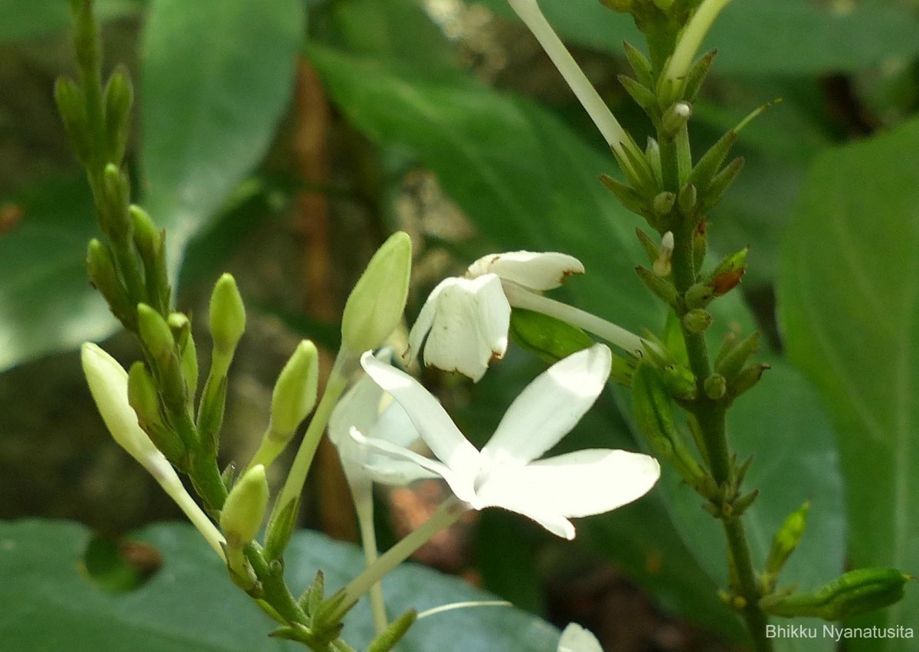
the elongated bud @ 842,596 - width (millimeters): 4
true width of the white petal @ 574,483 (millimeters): 6
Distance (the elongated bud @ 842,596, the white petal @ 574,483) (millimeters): 40
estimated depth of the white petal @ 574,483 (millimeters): 121
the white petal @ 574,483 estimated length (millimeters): 17
